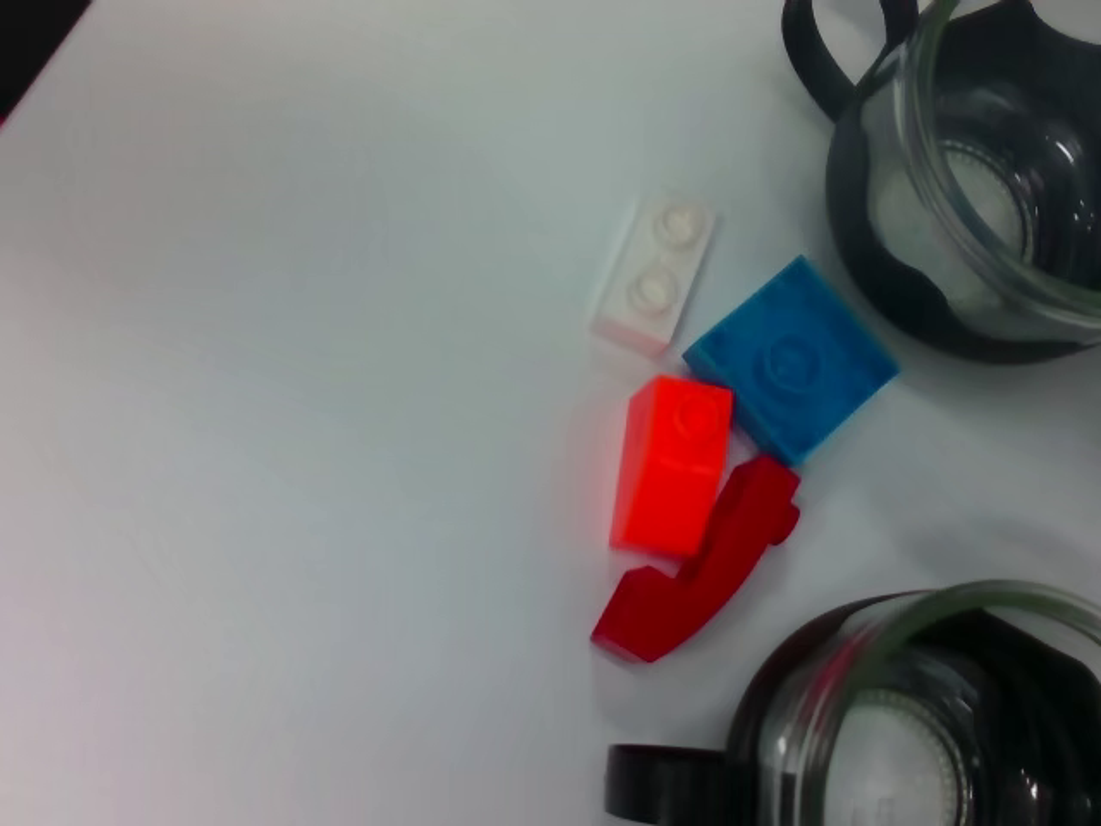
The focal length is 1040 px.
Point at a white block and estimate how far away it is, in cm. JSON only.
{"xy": [651, 279], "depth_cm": 22.0}
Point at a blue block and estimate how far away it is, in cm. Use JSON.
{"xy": [800, 362], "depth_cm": 21.2}
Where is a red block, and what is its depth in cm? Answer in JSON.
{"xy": [678, 420], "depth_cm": 19.7}
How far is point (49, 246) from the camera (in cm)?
19.8
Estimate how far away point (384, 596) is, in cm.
19.5
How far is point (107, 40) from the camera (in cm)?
21.0
